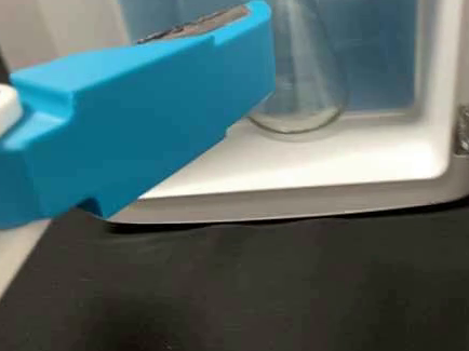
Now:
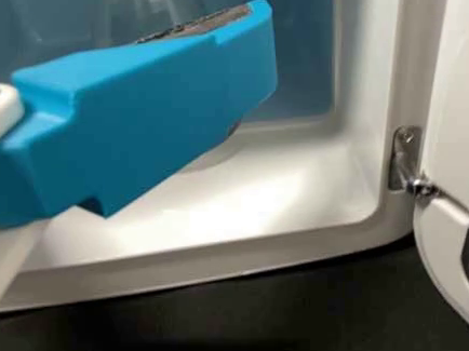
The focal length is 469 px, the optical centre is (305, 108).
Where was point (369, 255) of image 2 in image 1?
[440, 209]
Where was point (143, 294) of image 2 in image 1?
[276, 220]
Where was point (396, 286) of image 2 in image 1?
[460, 229]
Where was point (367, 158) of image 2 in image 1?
[440, 131]
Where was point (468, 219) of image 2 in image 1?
out of view
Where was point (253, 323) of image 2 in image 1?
[352, 243]
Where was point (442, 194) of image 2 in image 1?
out of view
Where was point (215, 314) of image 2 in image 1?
[326, 236]
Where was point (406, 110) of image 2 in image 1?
[466, 91]
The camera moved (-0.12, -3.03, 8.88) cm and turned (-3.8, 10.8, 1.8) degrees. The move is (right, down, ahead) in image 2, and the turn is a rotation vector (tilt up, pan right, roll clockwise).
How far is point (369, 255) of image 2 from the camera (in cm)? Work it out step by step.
In image 1: (440, 209)
Lens distortion: small
Without the rotation = (440, 209) rotated by (3.8, -10.8, -1.8) degrees = (350, 171)
Parallax in y = 171 - 255 = -84 px
Pixels from centre = 171 - 108 = 63 px
Depth = (focal length * move down - pixels from centre * move ahead) / parallax = (469 * (-3.03) - 63 * 8.88) / (-84) = (-1421.07 - 559.44) / (-84) = -1980.51 / (-84) = 23.6 cm
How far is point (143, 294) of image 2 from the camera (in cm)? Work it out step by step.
In image 1: (276, 220)
Lens distortion: small
Without the rotation = (276, 220) rotated by (3.8, -10.8, -1.8) degrees = (189, 193)
Parallax in y = 193 - 294 = -101 px
Pixels from centre = 193 - 108 = 85 px
Depth = (focal length * move down - pixels from centre * move ahead) / parallax = (469 * (-3.03) - 85 * 8.88) / (-101) = (-1421.07 - 754.8) / (-101) = -2175.87 / (-101) = 21.5 cm
